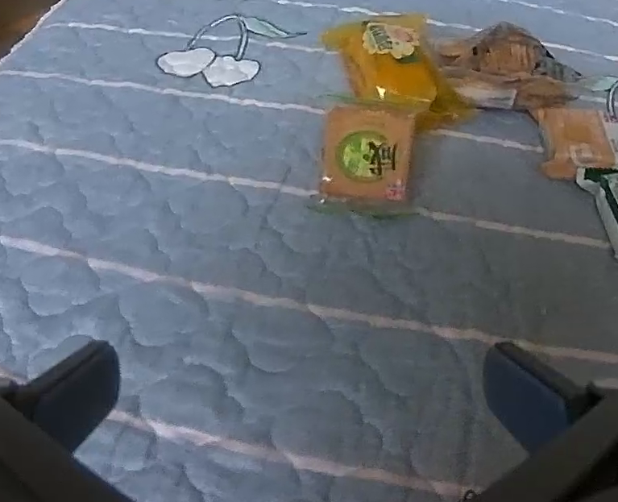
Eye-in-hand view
Q1. For the log: distance between pixel 134,218 and pixel 501,64? I need it in millimetres. Reply in plain English.
A1. About 192 mm.

Q2. How far is pixel 501,64 from where the picture was taken? I need it in millimetres. Reply in plain English.
A2. 284 mm.

Q3. how far away is pixel 512,464 from the camera in this shot
I need it in millimetres. Reply in plain English.
A3. It's 188 mm away.

Q4. How far away from the viewer does pixel 134,218 sit? I need it in millimetres. Reply in plain English.
A4. That's 255 mm.

